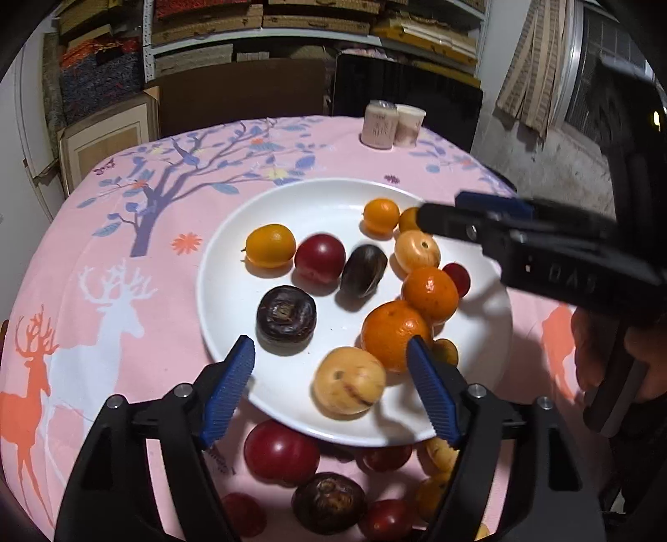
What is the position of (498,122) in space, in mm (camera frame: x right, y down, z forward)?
(1087, -979, 1168)

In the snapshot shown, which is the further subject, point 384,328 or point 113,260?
point 113,260

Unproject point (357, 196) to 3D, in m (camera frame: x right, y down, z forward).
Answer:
(0.030, -0.086, 0.274)

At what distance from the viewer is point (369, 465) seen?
4.51 inches

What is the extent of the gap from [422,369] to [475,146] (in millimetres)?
1913

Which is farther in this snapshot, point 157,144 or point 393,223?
point 157,144

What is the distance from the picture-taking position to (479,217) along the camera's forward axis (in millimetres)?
105

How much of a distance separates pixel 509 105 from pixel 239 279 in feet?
5.557

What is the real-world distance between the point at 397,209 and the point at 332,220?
6.8 cm

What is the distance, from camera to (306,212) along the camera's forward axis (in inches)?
10.11

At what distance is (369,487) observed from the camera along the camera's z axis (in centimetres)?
11.7

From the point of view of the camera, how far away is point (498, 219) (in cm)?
9.4

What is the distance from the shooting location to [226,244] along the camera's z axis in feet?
0.643

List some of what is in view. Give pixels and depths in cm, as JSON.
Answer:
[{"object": "pale yellow striped fruit", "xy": [349, 382], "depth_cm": 12.5}, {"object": "dark oval fruit", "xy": [364, 270], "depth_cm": 16.9}, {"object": "big orange", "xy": [394, 334], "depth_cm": 14.3}, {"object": "pink tablecloth", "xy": [125, 234], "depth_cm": 23.4}, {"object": "white plate", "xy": [234, 259], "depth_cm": 19.8}, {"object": "red plum", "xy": [320, 259], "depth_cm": 18.6}]

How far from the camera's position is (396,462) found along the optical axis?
113mm

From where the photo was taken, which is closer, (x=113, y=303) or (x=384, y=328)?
(x=384, y=328)

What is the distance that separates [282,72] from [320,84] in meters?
0.201

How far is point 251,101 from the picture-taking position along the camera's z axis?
0.980 metres
